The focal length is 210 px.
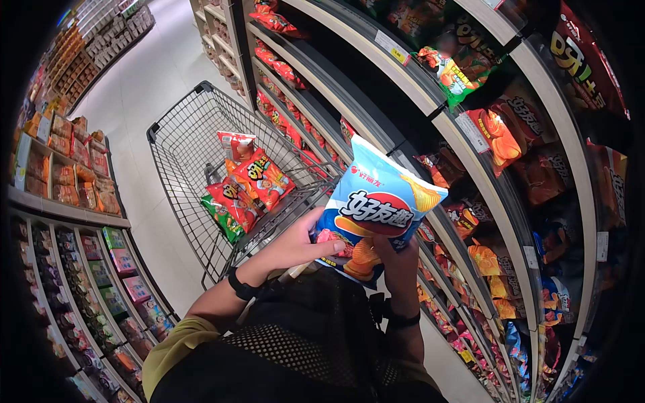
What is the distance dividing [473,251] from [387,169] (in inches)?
22.34

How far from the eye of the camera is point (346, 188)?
298 mm

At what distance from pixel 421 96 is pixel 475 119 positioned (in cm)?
13.3

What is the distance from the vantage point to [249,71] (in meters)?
1.01

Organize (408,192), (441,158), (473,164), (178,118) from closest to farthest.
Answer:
(408,192)
(473,164)
(441,158)
(178,118)

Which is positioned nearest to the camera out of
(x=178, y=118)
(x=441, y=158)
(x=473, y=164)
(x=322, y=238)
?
(x=322, y=238)

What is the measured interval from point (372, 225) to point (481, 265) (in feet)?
1.91

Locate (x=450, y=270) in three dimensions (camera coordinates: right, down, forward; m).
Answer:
(0.527, 0.312, 0.709)

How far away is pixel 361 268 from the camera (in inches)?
12.61

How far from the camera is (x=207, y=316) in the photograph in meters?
0.28

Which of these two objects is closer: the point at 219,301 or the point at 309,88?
the point at 219,301

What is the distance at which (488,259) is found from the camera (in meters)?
0.51

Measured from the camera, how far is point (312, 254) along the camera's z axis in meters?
0.31

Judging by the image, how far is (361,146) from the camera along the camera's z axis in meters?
0.29

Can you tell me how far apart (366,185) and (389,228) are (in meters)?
0.07

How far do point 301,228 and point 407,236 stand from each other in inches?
6.70

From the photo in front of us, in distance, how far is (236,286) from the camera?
31.0 centimetres

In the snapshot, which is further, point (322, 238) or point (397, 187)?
point (322, 238)

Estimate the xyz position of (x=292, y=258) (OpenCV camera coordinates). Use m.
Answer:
(-0.051, 0.099, 0.312)

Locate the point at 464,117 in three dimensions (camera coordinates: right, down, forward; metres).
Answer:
(0.289, -0.163, 0.336)

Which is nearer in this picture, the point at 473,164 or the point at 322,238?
the point at 322,238

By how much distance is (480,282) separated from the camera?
60.7 centimetres

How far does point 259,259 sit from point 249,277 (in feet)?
0.12
